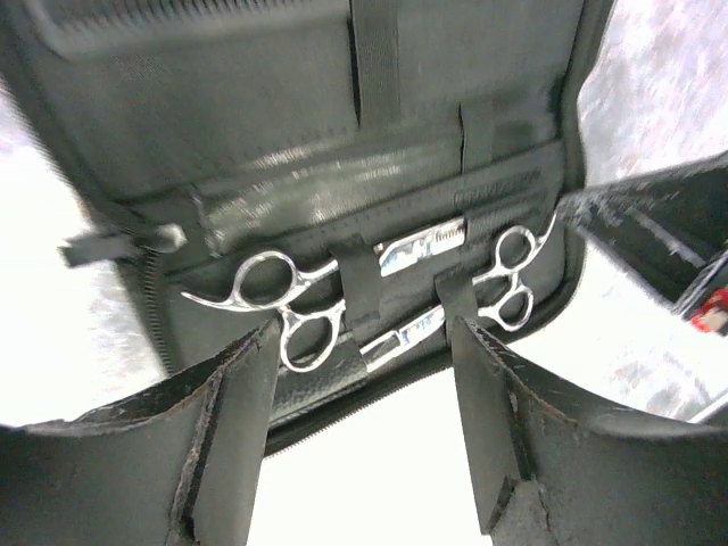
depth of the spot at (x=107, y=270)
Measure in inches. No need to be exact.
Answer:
Around 6 in.
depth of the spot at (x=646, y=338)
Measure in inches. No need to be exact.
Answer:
Around 13 in.
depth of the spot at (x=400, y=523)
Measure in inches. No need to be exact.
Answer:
Around 10 in.
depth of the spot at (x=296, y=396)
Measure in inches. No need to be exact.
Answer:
Around 8 in.
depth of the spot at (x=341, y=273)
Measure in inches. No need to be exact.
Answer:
Around 7 in.
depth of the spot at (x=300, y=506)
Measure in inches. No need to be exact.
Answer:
Around 9 in.
